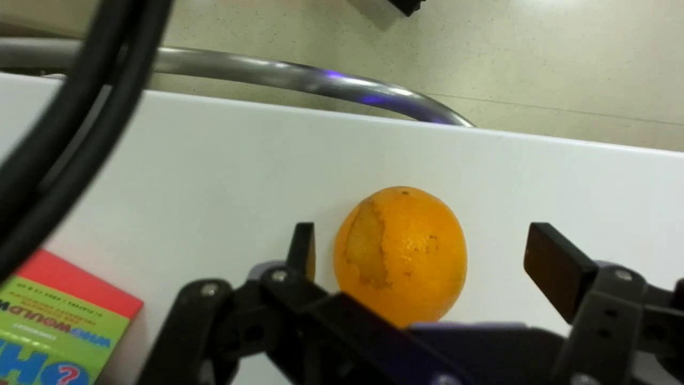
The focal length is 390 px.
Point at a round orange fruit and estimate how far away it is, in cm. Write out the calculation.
Location: (399, 241)
Opposite edges: (348, 216), (460, 291)
Apparent size = √((460 - 348)² + (291 - 216)²) = 135 px
Real size ≈ 8.0 cm
Distance from the camera = focal length · real size / apparent size = 390 · 8.0 / 135 = 23.1 cm
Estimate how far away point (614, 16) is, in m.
1.11
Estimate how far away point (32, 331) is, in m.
0.23
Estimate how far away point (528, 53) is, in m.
1.13
